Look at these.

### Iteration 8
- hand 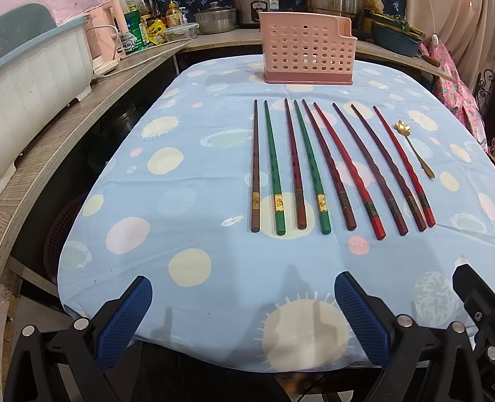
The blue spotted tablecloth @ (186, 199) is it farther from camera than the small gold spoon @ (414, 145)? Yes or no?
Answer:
No
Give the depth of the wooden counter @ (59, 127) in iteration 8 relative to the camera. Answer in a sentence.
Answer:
The distance from the camera to the wooden counter @ (59, 127) in iteration 8 is 0.268 m.
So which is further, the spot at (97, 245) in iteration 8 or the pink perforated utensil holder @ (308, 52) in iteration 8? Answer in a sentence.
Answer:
Comparing the spot at (97, 245) in iteration 8 with the pink perforated utensil holder @ (308, 52) in iteration 8, the object at greater depth is the pink perforated utensil holder @ (308, 52) in iteration 8.

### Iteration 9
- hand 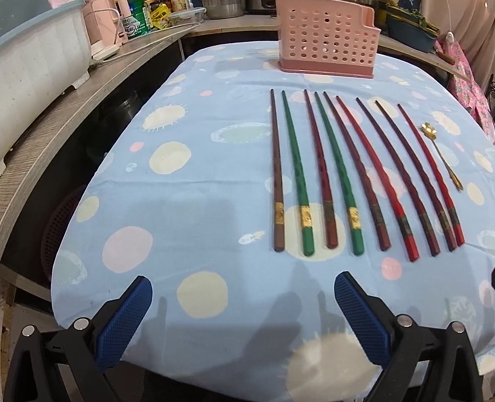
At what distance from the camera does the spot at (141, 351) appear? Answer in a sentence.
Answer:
The spot at (141, 351) lies at roughly 0.116 m from the camera.
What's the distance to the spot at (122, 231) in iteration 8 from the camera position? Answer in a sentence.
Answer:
Seen from the camera, the spot at (122, 231) in iteration 8 lies at a depth of 0.199 m.
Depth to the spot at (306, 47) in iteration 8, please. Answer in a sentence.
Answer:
Along the camera's viewing axis, the spot at (306, 47) in iteration 8 is 0.331 m out.

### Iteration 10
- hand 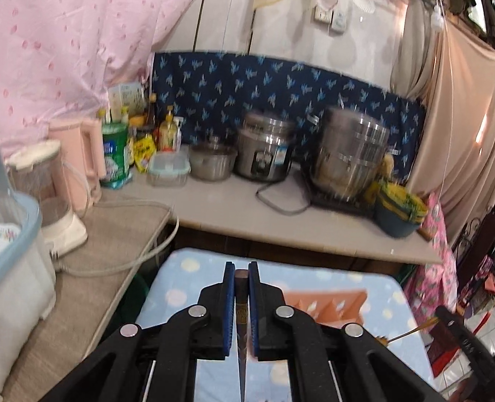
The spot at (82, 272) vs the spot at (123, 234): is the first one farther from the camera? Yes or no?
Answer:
No
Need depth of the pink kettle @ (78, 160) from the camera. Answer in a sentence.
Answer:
The z-distance from the camera to the pink kettle @ (78, 160) is 0.436 m.
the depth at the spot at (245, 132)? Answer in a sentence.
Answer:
Relative to the camera, the spot at (245, 132) sits at a depth of 0.823 m.

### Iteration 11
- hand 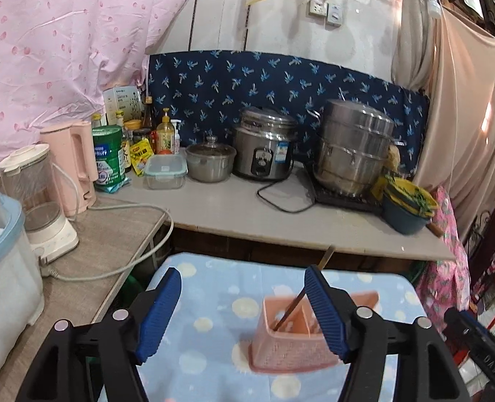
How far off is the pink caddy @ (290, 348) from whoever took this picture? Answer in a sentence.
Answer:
Seen from the camera, the pink caddy @ (290, 348) lies at a depth of 0.239 m.
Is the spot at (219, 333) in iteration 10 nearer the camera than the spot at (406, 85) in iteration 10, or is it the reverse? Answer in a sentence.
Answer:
Weighing the spot at (219, 333) in iteration 10 against the spot at (406, 85) in iteration 10 for camera distance, the nearer is the spot at (219, 333) in iteration 10.

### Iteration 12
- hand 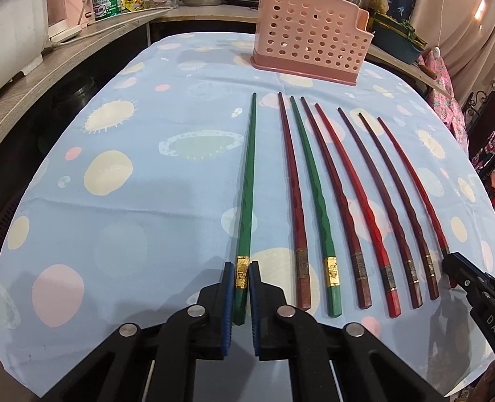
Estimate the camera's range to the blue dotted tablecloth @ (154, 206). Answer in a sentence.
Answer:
The distance between the lens and the blue dotted tablecloth @ (154, 206) is 0.149 m.
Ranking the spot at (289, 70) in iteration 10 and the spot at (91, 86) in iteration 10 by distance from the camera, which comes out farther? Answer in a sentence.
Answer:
Comparing the spot at (289, 70) in iteration 10 with the spot at (91, 86) in iteration 10, the object at greater depth is the spot at (289, 70) in iteration 10.

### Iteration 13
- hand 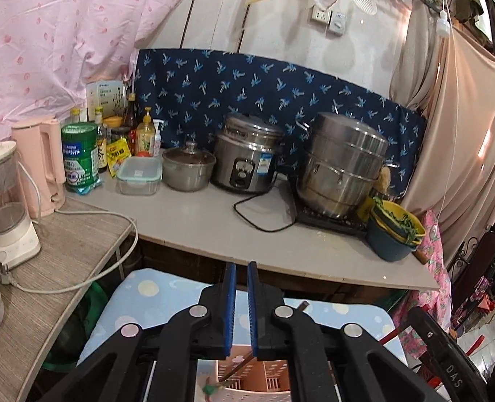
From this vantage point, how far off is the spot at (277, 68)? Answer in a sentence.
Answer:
The spot at (277, 68) is at a depth of 0.824 m.
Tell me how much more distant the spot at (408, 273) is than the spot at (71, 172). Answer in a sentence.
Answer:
Taking the spot at (71, 172) as the reference, the spot at (408, 273) is farther away by 0.096 m.
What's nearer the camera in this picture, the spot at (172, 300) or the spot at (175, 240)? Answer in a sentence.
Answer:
The spot at (172, 300) and the spot at (175, 240) differ in depth, and the closer of them is the spot at (172, 300).
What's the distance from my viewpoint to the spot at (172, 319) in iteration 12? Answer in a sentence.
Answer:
Relative to the camera, the spot at (172, 319) in iteration 12 sits at a depth of 0.065 m.
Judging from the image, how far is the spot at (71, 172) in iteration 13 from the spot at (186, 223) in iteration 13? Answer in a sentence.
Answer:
A straight line from the spot at (71, 172) in iteration 13 to the spot at (186, 223) in iteration 13 would be 0.404 m long.
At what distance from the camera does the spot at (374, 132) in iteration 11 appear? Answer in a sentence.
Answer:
The distance from the camera to the spot at (374, 132) in iteration 11 is 0.617 m.
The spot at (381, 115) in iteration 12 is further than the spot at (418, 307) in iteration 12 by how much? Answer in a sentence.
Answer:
The spot at (381, 115) in iteration 12 is farther from the camera than the spot at (418, 307) in iteration 12 by 0.150 m.
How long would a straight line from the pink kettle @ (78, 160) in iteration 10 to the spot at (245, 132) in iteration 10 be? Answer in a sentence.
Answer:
The distance of the pink kettle @ (78, 160) in iteration 10 from the spot at (245, 132) in iteration 10 is about 0.586 m.
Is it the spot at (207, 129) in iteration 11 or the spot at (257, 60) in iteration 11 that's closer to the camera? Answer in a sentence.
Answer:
Of the spot at (207, 129) in iteration 11 and the spot at (257, 60) in iteration 11, the camera is closer to the spot at (257, 60) in iteration 11.
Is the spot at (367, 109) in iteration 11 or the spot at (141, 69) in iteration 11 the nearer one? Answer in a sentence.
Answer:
Comparing how far the spot at (367, 109) in iteration 11 and the spot at (141, 69) in iteration 11 are from the camera, the nearer is the spot at (367, 109) in iteration 11.
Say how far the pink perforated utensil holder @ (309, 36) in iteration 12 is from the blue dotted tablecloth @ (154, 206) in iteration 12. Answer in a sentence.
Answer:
The straight-line distance between the pink perforated utensil holder @ (309, 36) in iteration 12 and the blue dotted tablecloth @ (154, 206) in iteration 12 is 0.310 m.
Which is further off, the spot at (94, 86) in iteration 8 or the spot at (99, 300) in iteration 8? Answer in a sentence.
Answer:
Of the two, the spot at (94, 86) in iteration 8 and the spot at (99, 300) in iteration 8, the farther is the spot at (94, 86) in iteration 8.
